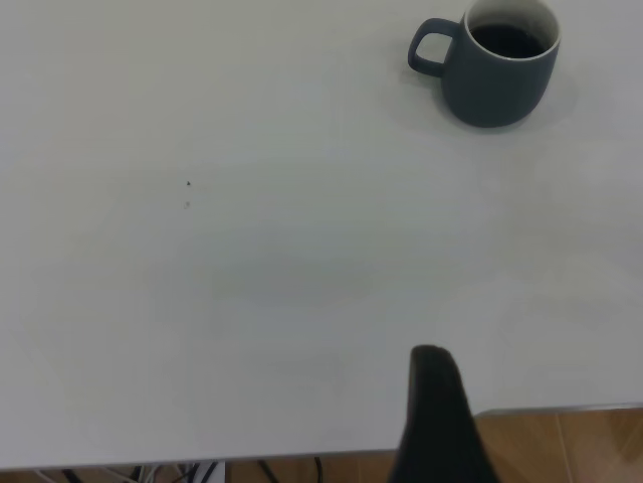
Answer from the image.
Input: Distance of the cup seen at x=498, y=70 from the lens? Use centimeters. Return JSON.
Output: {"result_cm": 50.4}
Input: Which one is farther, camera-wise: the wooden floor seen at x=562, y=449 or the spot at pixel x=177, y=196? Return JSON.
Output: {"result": "wooden floor seen at x=562, y=449"}
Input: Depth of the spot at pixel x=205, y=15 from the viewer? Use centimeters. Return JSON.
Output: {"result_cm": 62.9}
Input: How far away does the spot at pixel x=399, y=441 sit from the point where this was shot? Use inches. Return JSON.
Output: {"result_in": 17.6}
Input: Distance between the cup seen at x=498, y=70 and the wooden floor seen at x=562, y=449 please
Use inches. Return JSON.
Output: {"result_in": 43.2}
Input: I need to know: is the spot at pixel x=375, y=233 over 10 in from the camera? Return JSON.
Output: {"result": true}
